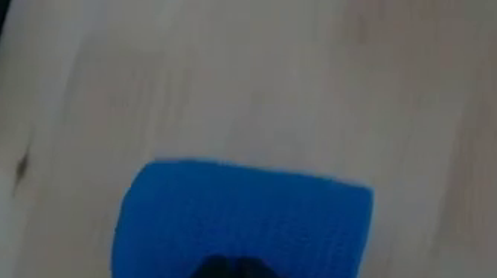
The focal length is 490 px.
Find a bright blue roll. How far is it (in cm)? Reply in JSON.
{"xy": [206, 208], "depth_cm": 12.4}
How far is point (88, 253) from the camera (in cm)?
15.7
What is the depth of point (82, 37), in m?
0.167
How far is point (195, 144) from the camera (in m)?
0.157
